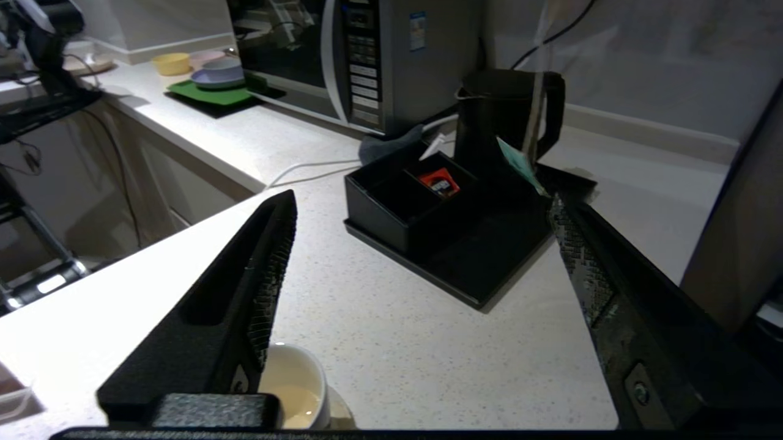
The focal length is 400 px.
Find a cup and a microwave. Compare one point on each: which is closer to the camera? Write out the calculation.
Cup: pixel (295, 376), depth ≈ 30.7 cm
Microwave: pixel (363, 62), depth ≈ 70.1 cm
Compare the depths: 30.7 < 70.1
Closer to the camera: cup
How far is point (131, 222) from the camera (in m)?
1.573
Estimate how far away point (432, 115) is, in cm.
83.8
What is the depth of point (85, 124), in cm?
132.5
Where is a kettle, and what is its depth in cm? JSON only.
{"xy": [496, 92], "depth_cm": 52.4}
